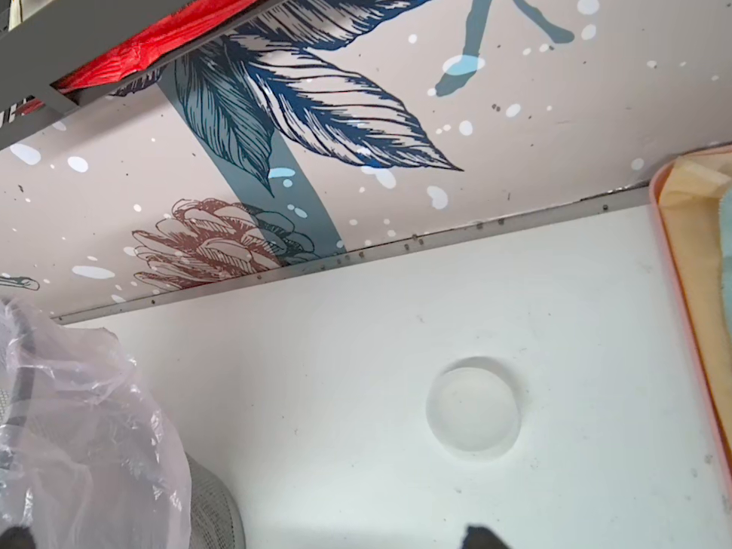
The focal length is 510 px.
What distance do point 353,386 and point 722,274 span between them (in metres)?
0.279

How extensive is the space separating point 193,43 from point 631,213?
0.395 m

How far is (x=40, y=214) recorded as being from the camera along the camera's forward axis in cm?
57.8

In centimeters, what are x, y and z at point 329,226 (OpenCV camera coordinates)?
(-4.6, -5.1, 58.4)

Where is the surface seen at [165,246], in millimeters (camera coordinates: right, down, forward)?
(-260, -33, 618)

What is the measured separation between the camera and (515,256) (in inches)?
19.90

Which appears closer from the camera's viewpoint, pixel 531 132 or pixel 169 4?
pixel 169 4

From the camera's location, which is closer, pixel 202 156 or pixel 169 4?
pixel 169 4

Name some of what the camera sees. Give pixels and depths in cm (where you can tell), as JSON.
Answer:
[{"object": "loose clear lid", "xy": [471, 415]}, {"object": "pink tray", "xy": [691, 365], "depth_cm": 41.4}]

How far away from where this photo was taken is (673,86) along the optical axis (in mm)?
459

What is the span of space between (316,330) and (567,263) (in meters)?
0.230

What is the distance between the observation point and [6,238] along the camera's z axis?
61.5 cm

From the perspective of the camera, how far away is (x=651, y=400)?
409mm

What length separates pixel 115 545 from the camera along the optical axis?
25.1cm

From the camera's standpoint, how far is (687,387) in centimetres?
40.8

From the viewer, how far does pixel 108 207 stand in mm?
568

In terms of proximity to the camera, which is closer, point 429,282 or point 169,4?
point 169,4

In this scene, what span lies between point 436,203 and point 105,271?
456 mm
